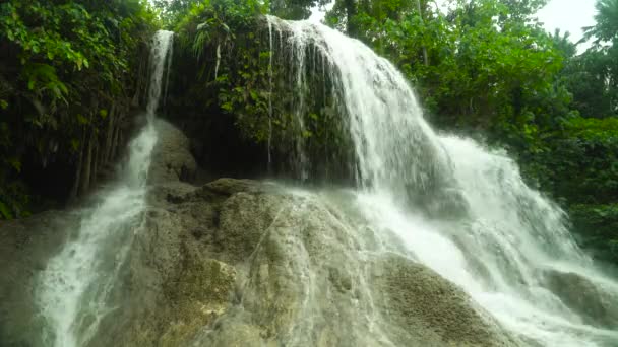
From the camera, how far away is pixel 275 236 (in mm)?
4262

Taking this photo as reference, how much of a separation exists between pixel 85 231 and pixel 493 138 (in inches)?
412

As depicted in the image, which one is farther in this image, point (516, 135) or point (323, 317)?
point (516, 135)

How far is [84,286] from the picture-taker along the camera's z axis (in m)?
4.32

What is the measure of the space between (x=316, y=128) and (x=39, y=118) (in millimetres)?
4444

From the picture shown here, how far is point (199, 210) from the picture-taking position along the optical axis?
17.1 feet

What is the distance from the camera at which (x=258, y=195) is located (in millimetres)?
5051

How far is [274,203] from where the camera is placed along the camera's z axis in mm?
4852

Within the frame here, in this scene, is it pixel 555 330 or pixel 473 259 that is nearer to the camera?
pixel 555 330

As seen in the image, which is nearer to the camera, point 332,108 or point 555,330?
point 555,330

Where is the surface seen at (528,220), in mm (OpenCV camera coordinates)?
(4685, 1011, 8680)

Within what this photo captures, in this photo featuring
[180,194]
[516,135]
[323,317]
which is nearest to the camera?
[323,317]

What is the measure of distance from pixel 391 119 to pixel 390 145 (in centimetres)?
70

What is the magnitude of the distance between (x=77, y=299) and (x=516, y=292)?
17.6ft

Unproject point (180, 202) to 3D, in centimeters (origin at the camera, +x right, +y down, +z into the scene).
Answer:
(-177, 40, 557)

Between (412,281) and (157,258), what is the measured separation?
8.88 ft

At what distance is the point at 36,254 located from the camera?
14.5ft

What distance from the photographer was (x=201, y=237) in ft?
15.5

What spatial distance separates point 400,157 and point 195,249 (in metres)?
5.30

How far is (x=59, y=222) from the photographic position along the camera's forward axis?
498 cm

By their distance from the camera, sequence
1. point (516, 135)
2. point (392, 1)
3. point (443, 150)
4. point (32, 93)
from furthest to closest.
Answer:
point (392, 1) → point (516, 135) → point (443, 150) → point (32, 93)

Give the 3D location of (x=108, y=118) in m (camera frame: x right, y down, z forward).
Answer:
(-3.19, -0.88, 6.45)

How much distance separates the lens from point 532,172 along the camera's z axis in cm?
1046
